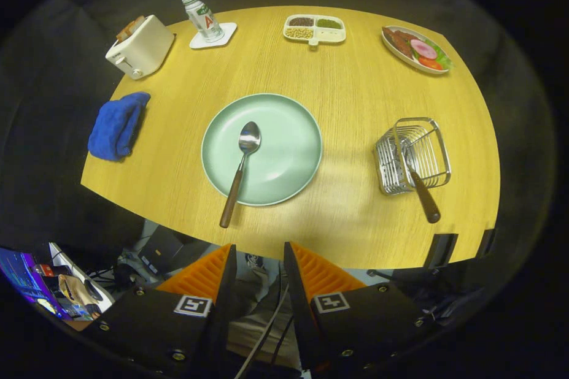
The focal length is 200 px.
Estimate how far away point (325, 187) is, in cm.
30.5
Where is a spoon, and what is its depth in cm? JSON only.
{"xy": [240, 169], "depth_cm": 32.6}
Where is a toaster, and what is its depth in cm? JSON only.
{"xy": [140, 46], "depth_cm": 39.5}
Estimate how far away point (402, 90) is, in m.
0.300
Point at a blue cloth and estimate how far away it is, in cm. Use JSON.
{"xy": [118, 126], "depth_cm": 39.2}
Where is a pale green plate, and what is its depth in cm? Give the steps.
Location: (286, 151)
Edge pixels: (201, 149), (321, 149)
Size in pixels = 321 - 201 = 120 px
True size: about 20.9 cm
Distance from the camera = focal length * true size / size in pixels = 200 * 20.9 / 120 = 34.8 cm
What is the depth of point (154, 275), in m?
0.784
